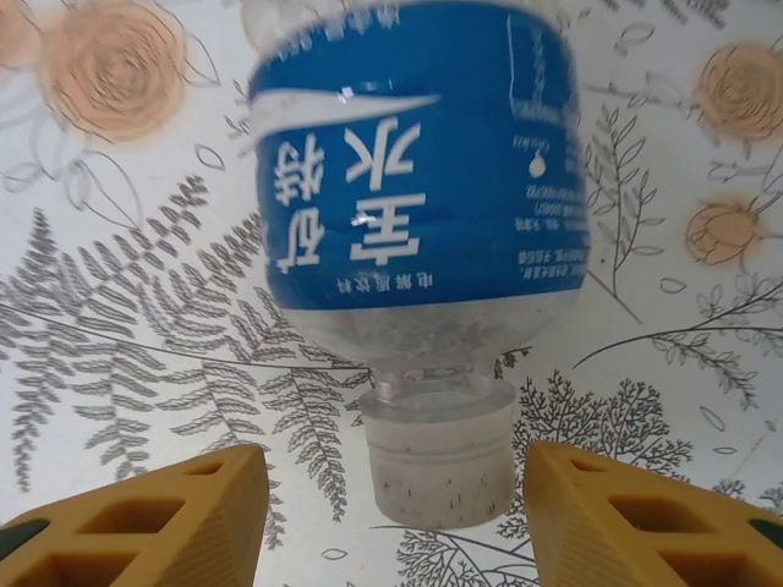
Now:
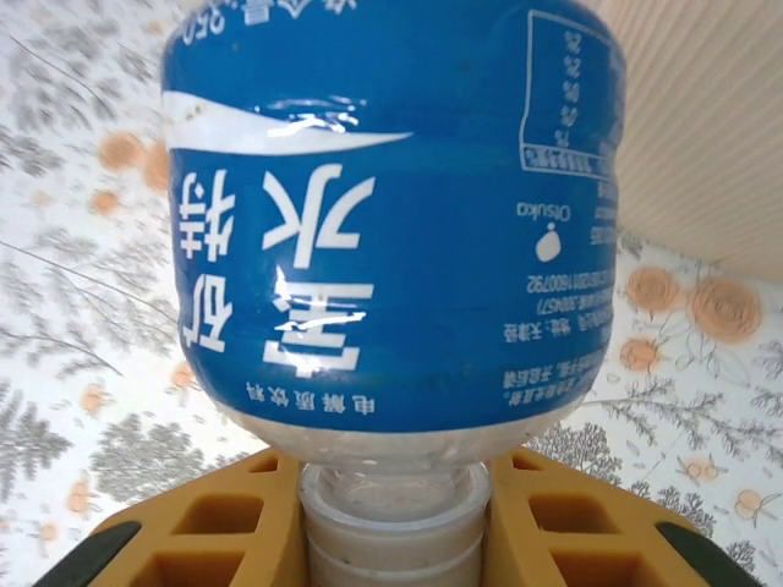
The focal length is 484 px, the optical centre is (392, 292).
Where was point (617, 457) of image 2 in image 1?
[682, 442]
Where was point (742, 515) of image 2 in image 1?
out of view
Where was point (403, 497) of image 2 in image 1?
moved
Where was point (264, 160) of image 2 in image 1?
moved
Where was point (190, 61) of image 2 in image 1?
moved
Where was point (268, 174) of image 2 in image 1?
moved
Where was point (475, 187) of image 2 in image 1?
moved
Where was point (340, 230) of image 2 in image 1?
moved
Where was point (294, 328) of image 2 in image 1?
moved
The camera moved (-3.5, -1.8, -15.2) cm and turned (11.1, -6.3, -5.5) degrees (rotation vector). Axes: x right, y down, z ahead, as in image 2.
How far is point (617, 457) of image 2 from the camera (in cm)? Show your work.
Same point in image 1: (682, 442)
Lens distortion: small
Without the rotation = (682, 442) rotated by (-11.1, 6.3, 5.5) degrees = (769, 607)
Disparity in x = 769 - 617 = 152 px
Pixels from centre = 769 - 392 = 377 px
Depth = (focal length · move right - pixels from centre · move ahead) / disparity = (484 · (-3.5) - 377 · (-15.2)) / 152 = (-1694 - (-5730.4)) / 152 = 4036.4 / 152 = 26.6 cm
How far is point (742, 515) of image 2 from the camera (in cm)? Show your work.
Same point in image 1: out of view, so can't triangulate
Estimated depth ≈ 25.5 cm
